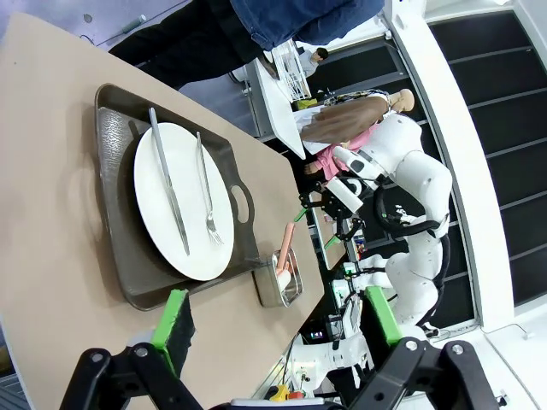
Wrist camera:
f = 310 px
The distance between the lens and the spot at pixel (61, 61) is 0.29 m.
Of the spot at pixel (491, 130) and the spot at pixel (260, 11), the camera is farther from the spot at pixel (491, 130).
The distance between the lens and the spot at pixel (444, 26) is 3.98 m.
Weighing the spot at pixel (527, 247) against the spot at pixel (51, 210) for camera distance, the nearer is the spot at pixel (51, 210).
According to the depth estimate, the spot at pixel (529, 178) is 3.51 m from the camera.
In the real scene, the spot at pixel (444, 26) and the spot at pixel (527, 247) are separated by 3.76 m, point to point.
